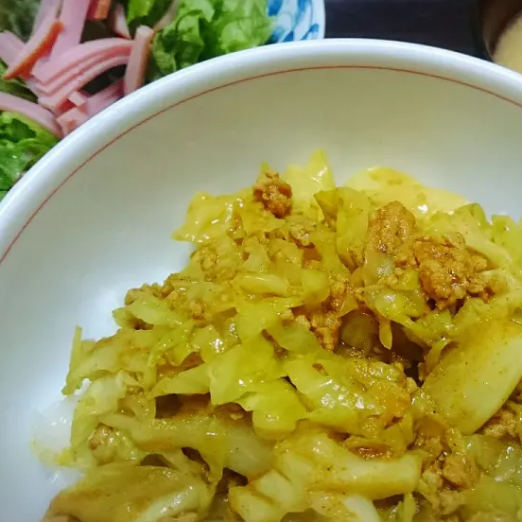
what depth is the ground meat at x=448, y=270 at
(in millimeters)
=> Approx. 243 millimeters.
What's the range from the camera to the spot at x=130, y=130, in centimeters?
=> Approx. 25.8 centimeters.
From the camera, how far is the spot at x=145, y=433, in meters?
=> Approx. 0.235 meters.
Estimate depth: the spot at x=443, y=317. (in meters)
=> Approx. 0.241 meters.
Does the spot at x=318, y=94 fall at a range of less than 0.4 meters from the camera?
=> Yes.
